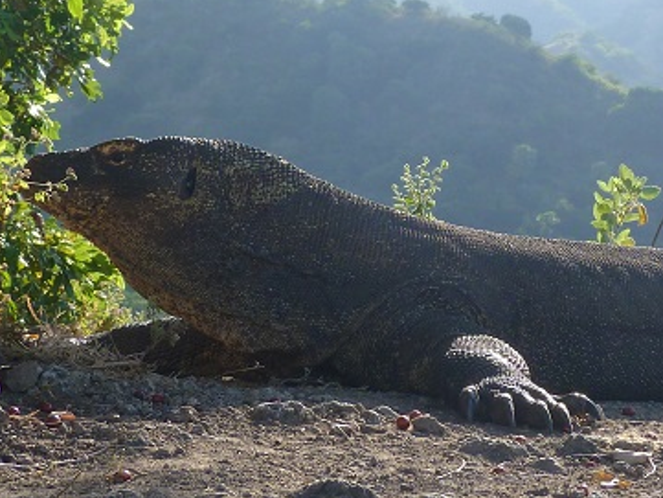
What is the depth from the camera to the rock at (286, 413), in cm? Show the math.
Edges: (248, 413), (314, 413)
Real size parallel to the image plane ~ 18.9 cm
Apparent size = 314 - 248 = 66 px
Focal length ~ 1460 px
Distance from the camera = focal length * real size / apparent size = 1460 * 18.9 / 66 = 418.1 cm
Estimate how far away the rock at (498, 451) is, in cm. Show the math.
Edges: (461, 447), (527, 453)
Real size parallel to the image plane ~ 17.3 cm
Apparent size = sqrt((527 - 461)**2 + (453 - 447)**2) = 66 px
Distance from the camera = focal length * real size / apparent size = 1460 * 17.3 / 66 = 382.7 cm
